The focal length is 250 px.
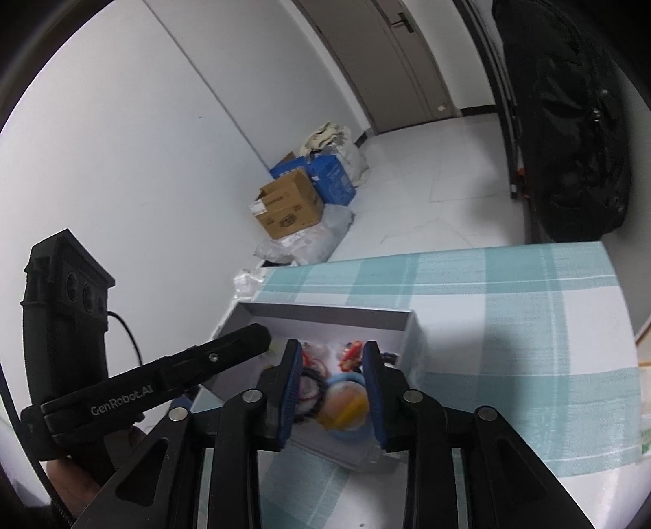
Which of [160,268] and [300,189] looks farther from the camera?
[300,189]

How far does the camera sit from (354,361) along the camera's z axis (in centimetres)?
19.2

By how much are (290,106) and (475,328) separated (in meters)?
1.690

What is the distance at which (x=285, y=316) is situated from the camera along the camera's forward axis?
0.734 feet

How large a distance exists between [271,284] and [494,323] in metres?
0.284

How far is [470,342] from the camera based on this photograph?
16.7cm

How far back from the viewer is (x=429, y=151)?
1381 millimetres

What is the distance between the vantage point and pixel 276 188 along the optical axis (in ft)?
3.467

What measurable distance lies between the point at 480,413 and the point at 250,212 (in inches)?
47.73

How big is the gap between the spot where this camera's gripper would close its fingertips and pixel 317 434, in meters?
0.082

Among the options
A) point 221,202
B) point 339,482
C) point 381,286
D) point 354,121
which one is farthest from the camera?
point 354,121

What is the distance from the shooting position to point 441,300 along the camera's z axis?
20.6 centimetres

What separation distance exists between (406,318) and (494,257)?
0.130 m

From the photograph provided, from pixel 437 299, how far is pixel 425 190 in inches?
42.10

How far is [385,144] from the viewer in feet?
5.932

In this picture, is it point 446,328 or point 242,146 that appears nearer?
point 446,328

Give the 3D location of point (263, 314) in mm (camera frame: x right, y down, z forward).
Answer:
(-69, 32, 244)

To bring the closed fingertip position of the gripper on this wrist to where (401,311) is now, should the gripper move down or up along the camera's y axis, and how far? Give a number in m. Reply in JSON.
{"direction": "up", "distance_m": 0.020}

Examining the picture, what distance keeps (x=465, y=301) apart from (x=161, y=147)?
3.648ft

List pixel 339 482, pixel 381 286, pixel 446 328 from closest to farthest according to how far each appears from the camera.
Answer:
pixel 339 482, pixel 446 328, pixel 381 286

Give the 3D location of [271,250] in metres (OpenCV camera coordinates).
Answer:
(-0.276, -0.146, 1.118)

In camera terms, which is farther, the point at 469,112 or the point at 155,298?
the point at 469,112

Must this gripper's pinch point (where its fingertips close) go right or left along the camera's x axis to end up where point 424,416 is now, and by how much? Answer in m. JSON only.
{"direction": "right", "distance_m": 0.027}

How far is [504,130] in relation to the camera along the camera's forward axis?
575 mm

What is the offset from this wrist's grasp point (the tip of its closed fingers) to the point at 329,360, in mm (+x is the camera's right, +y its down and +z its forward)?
(-3, 29, 77)

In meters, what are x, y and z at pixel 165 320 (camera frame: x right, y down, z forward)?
(-0.640, 0.144, 0.804)

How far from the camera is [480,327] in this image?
0.557ft
